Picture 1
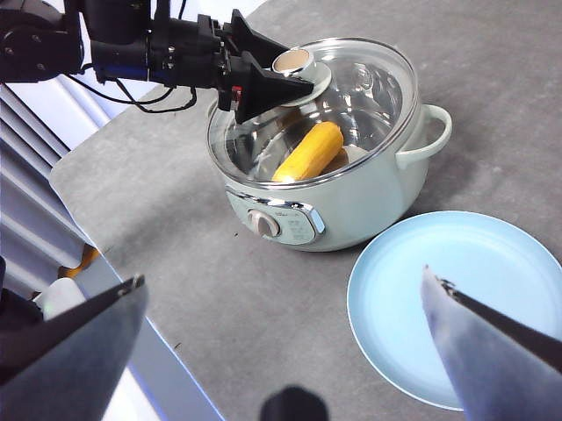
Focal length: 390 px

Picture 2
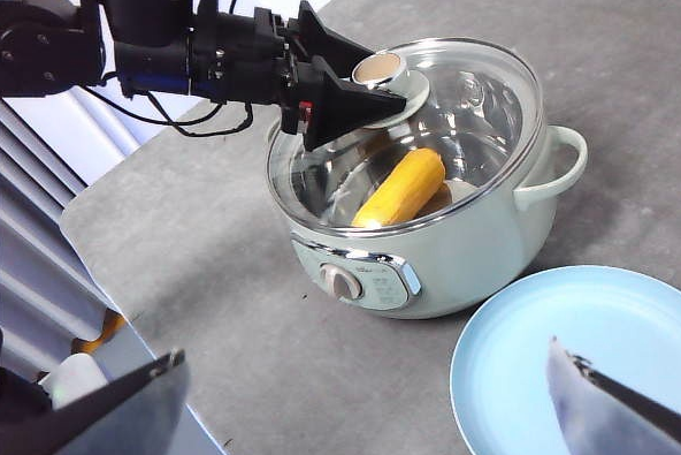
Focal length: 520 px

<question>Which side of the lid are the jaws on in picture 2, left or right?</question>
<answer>left</answer>
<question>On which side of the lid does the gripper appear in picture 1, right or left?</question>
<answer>left</answer>
